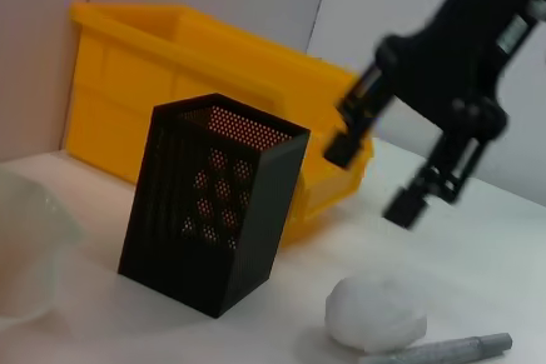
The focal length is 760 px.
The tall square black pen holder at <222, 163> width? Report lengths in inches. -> Approximately 3.8 in
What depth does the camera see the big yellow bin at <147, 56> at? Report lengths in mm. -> Approximately 565 mm
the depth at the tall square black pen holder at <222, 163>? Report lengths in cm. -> Approximately 43.8 cm
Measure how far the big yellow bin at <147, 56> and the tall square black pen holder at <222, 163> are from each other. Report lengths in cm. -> Approximately 17.0 cm
